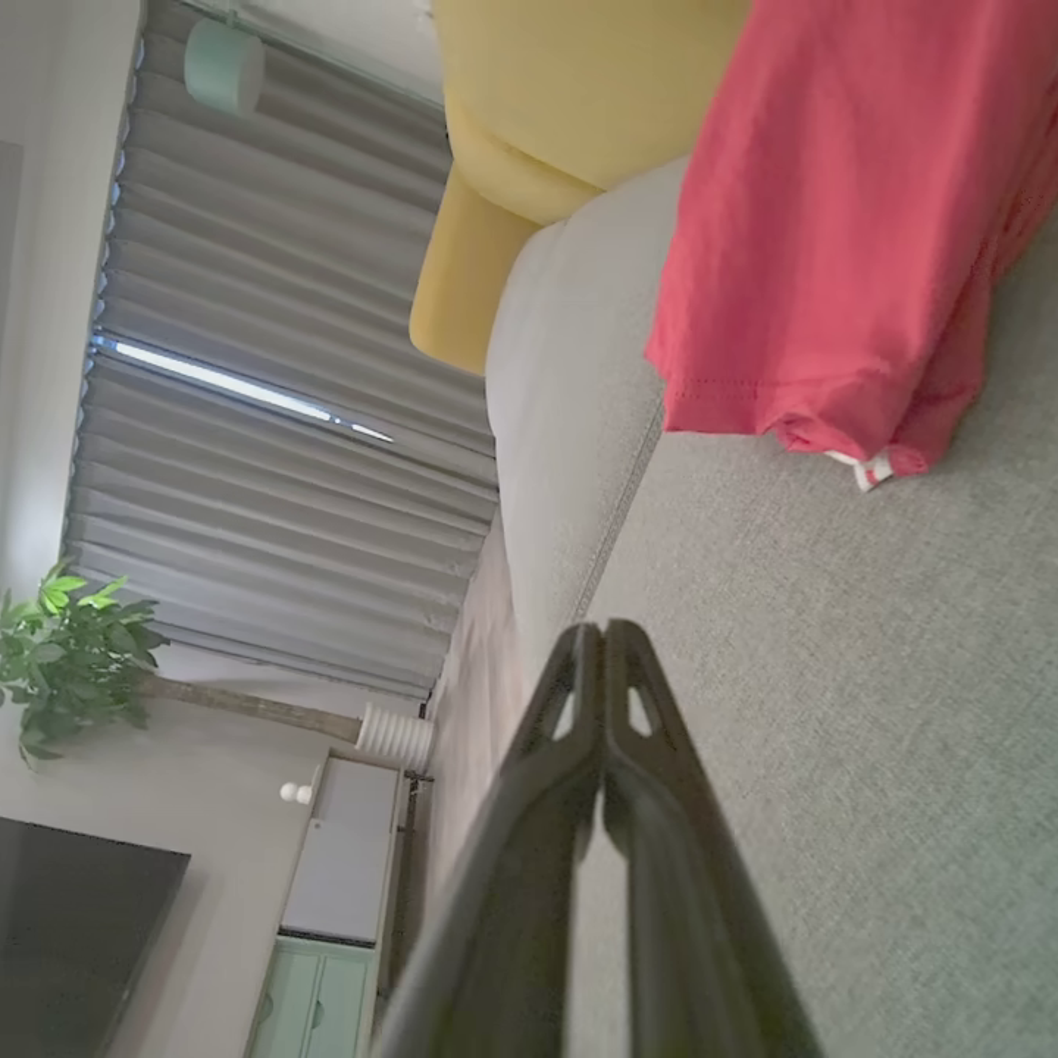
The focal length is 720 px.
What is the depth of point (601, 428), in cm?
64.0
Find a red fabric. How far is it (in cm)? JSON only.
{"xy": [904, 115], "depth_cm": 17.5}
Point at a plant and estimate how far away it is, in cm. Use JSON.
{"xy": [68, 644], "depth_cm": 292.0}
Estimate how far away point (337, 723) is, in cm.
348.0
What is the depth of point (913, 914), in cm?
15.5
